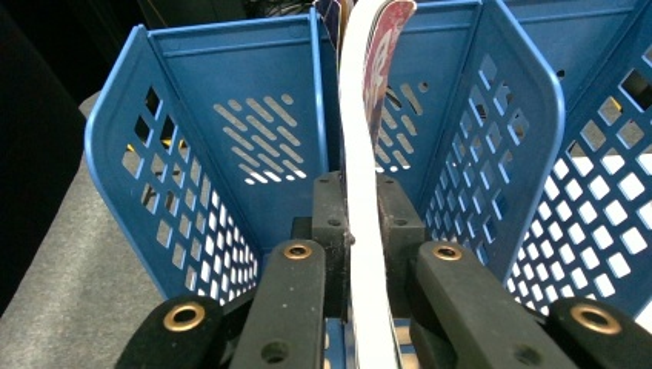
[request] I need to know which is nearer the camera, point column 42, row 23 or point column 440, row 100.
[reply] Point column 440, row 100.
[request] Ranking point column 448, row 277 and point column 71, row 268 by distance from the camera, which comes out farther?
[reply] Point column 71, row 268.
[request] Check whether the distance from the camera to point column 251, row 263 exceeds 80 cm. (Y/N)
[reply] N.
[request] Tell me how far into the scene point column 263, row 65 sits, measured from the camera.
[reply] 18.1 cm.
[request] Is point column 280, row 97 nearer than 40 cm to the camera or not? (Y/N)
[reply] Y.
